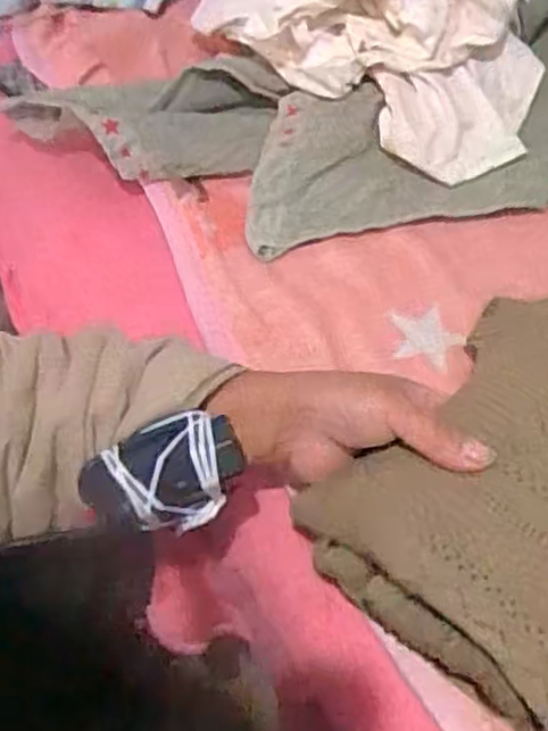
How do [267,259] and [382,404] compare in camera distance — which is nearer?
[382,404]

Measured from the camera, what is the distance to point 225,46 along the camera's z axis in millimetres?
790

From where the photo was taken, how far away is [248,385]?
416mm

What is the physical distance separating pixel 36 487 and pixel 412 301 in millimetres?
299

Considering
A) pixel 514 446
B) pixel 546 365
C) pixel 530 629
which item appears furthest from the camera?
pixel 546 365

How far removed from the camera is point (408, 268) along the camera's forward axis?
0.59 m

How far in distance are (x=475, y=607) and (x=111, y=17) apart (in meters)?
0.73

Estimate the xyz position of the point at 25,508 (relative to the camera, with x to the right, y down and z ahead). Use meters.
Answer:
(-0.117, 0.068, 0.391)

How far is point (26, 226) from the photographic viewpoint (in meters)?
0.71

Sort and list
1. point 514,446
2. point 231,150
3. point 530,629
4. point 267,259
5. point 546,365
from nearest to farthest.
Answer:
1. point 530,629
2. point 514,446
3. point 546,365
4. point 267,259
5. point 231,150

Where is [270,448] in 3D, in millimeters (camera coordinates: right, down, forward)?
(-1, 43, 419)

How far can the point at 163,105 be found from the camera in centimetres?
67.8

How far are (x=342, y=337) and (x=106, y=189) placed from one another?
0.817 feet

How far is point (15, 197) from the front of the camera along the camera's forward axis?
73.6cm

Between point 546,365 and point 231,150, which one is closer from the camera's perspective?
point 546,365

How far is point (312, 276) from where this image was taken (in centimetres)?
58.7

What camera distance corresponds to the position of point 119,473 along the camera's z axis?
375 mm

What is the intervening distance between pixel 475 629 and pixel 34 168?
1.832 feet

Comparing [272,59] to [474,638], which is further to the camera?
[272,59]

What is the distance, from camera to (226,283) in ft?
1.94

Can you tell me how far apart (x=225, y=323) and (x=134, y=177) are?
164 mm

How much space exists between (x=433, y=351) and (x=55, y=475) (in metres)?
0.26

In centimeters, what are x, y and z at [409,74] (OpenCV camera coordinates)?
(11.5, -24.6, 66.9)
